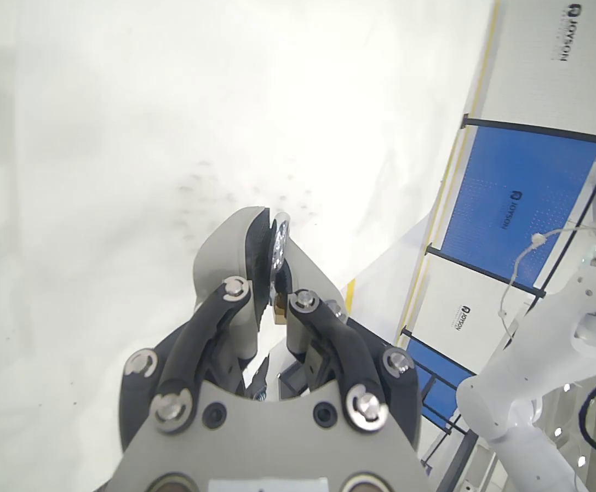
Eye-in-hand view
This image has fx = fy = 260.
From the viewpoint of this shot, is pixel <130, 263> under 20 cm away? Yes or no? yes
Which one is deeper in the image, pixel <168, 235> or pixel <274, 144>? pixel <274, 144>
Measure the straight-line distance from pixel <378, 284> to pixel <136, 110>. approximately 278.7 cm
Depth to pixel <378, 284>, please. approximately 271.8 cm
Is pixel <381, 191> nearer the camera than pixel <499, 69>, or is it the reverse? pixel <381, 191>
